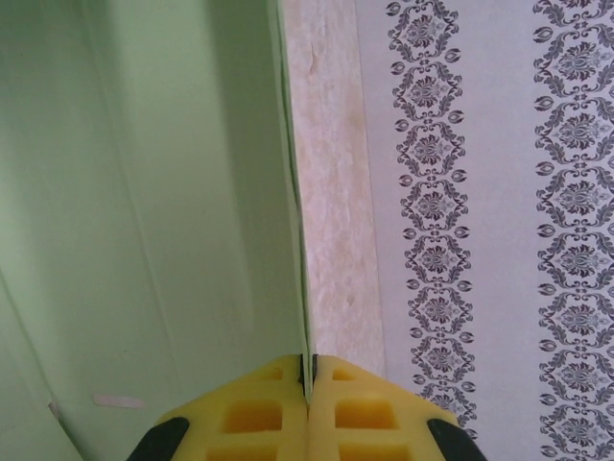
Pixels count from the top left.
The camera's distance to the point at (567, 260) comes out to 14.1 inches.
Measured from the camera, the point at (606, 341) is 14.0 inches away.
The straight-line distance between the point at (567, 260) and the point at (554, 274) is 0.7 inches.
